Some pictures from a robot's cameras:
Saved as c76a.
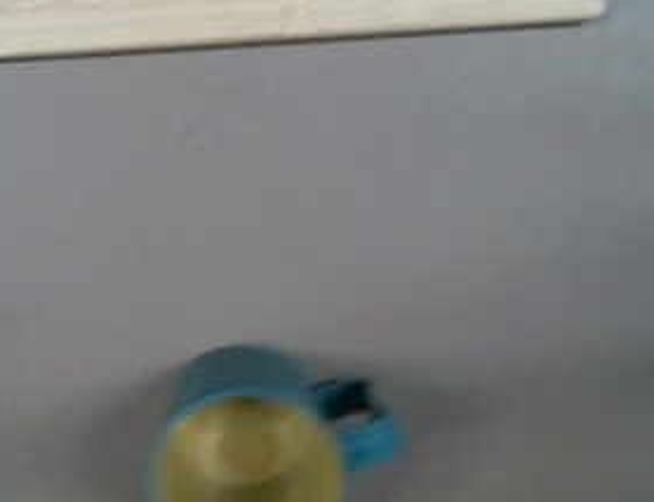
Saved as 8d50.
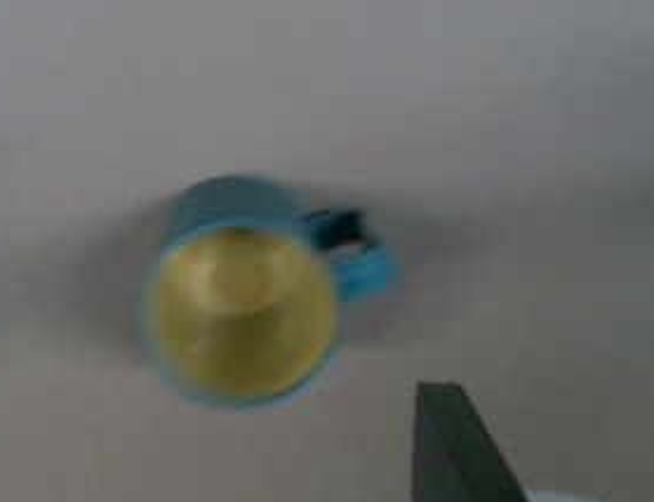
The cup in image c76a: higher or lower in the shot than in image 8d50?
Lower

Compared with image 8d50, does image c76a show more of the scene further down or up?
Up

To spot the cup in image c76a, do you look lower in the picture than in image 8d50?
Yes

